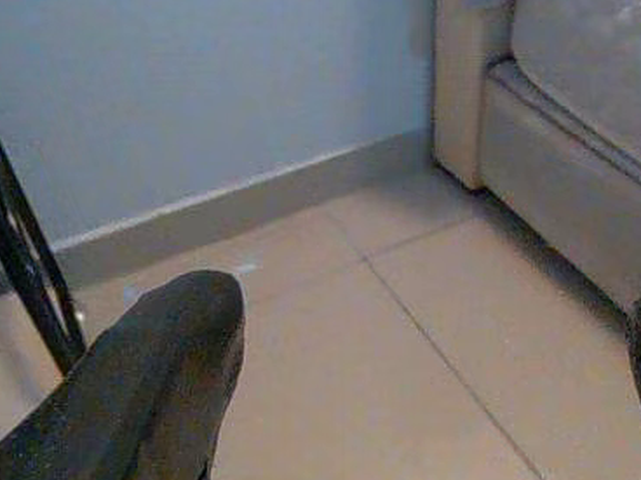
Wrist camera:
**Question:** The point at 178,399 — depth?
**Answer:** Approximately 74 millimeters.

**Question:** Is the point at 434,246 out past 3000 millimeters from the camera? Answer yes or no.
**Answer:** No.

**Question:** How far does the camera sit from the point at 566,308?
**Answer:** Approximately 1013 millimeters.

